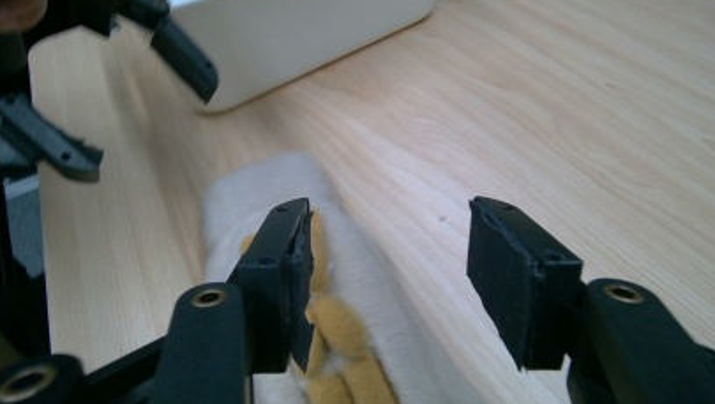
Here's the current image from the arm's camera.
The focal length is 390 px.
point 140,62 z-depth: 39 cm
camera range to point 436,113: 30 cm
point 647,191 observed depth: 24 cm
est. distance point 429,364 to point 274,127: 21 cm
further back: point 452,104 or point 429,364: point 452,104
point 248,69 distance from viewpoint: 31 cm
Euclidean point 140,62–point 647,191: 45 cm
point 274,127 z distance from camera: 31 cm
